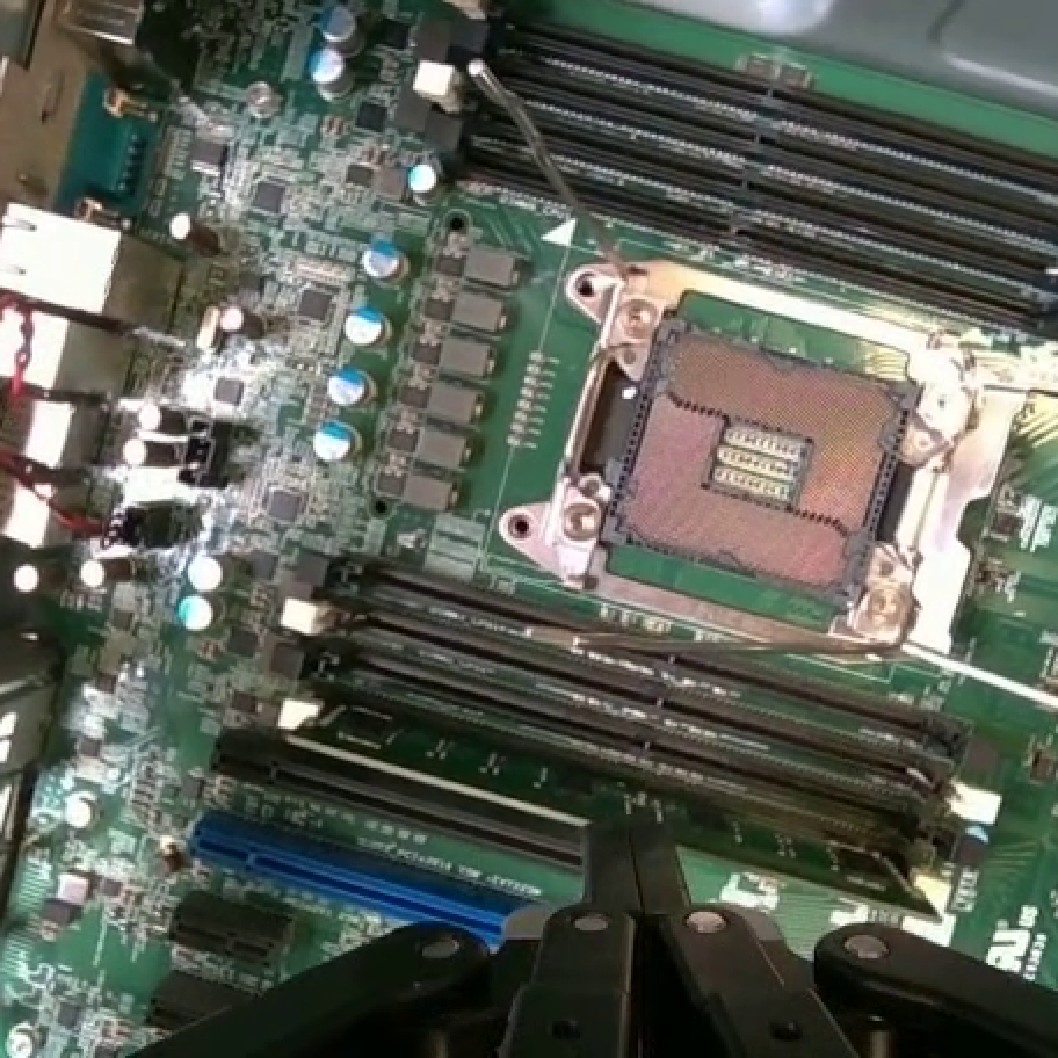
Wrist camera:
Query: If we moved the CPU socket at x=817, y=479 instead of the camera, which way sideways would it need to go to be horizontally centred in the photo?
Result: left
Query: Is the CPU socket too big across to fit between gripper fingers set to 100 mm?
Result: no
